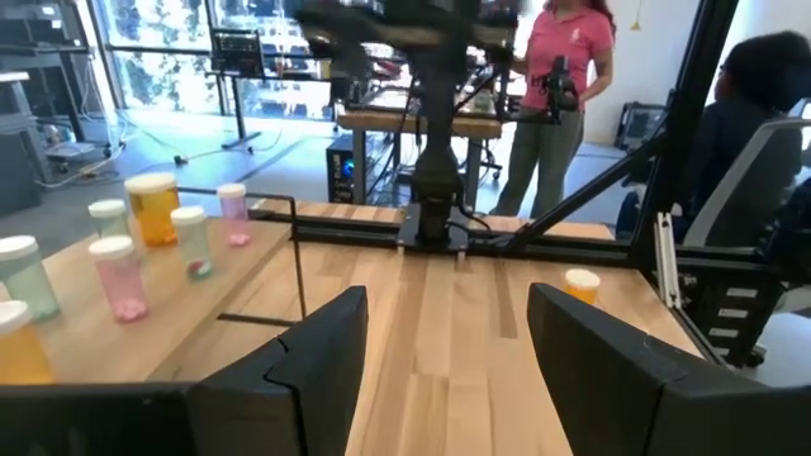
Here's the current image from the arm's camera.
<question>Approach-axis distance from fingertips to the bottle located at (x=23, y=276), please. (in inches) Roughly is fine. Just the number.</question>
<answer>6</answer>
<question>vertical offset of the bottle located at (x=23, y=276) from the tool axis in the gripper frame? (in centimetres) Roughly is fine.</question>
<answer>down 7</answer>
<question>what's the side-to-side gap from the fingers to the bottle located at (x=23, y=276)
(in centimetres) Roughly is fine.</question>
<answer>left 29</answer>
